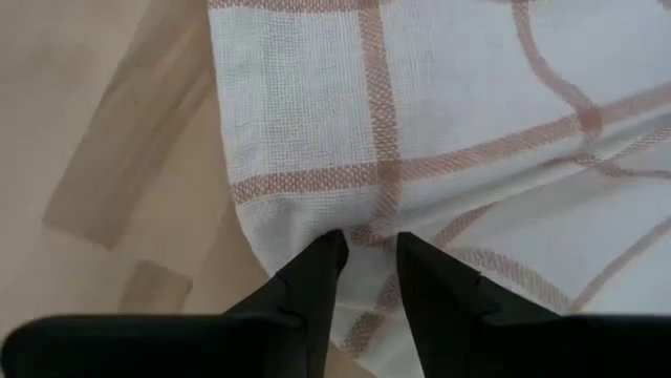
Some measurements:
Which way is the cloth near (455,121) from the fingertips, left or right, and how far? Roughly is fine. Right by 1 in.
how far away is the cloth from the camera in this shot
Roughly is fine. 4 in.
how about the cloth, up or down from the gripper axis in the gripper cam? Up.
